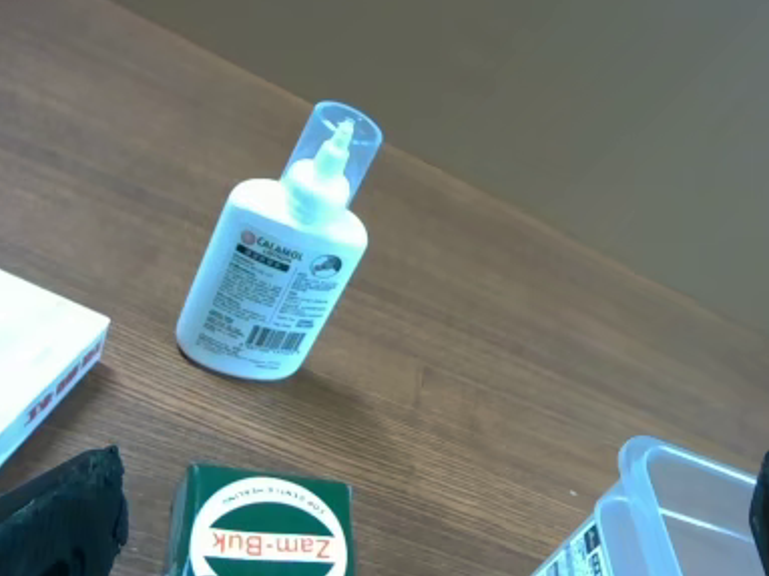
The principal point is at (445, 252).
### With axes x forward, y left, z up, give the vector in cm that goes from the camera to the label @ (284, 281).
[28.1, 7.0, -1.3]

